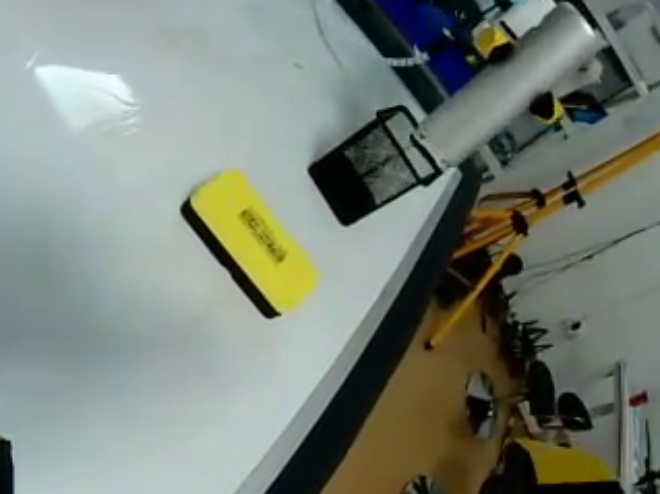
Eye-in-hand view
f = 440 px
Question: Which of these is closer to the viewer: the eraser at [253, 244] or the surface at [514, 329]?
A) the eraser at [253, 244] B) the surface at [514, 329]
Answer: A

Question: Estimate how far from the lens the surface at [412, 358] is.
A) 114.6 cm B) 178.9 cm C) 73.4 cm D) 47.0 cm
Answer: B

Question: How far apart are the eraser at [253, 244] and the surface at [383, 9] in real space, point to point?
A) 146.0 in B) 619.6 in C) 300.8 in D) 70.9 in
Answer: D

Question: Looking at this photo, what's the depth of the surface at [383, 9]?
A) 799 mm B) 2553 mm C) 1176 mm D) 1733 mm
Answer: D

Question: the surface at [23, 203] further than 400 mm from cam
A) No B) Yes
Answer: A

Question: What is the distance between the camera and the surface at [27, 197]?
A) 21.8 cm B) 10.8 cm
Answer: A

